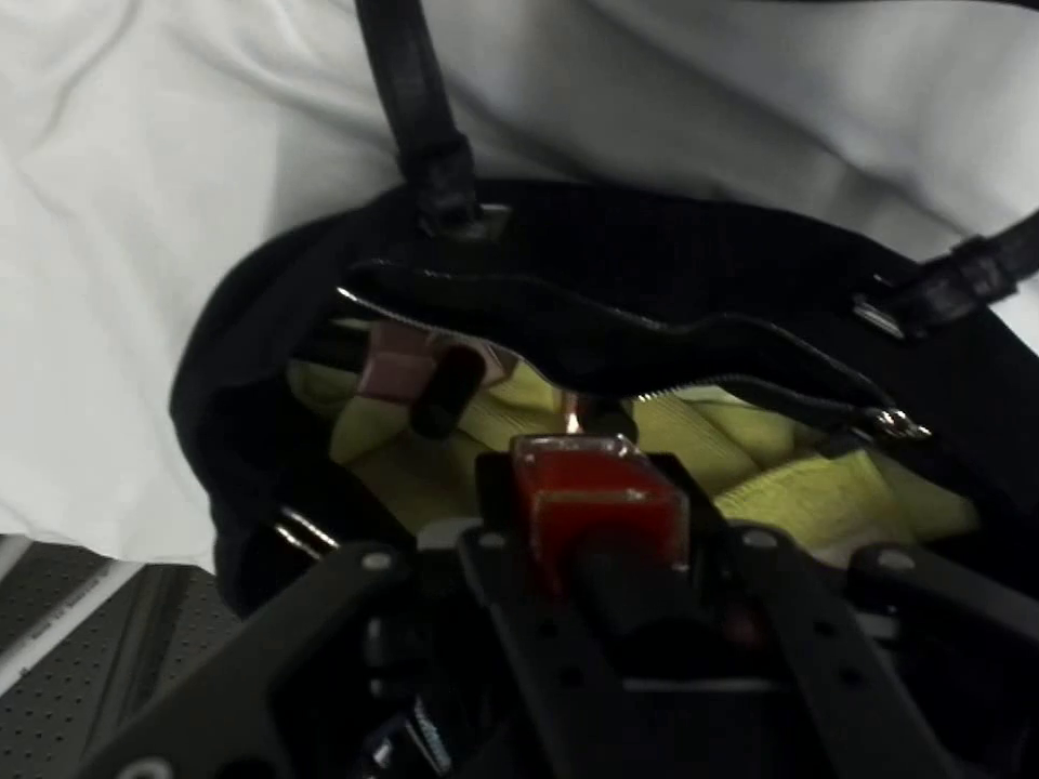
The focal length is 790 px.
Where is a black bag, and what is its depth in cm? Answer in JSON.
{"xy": [650, 290], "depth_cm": 23.7}
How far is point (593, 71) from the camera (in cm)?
28.3
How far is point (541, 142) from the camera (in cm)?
29.9
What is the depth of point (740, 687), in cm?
9.7
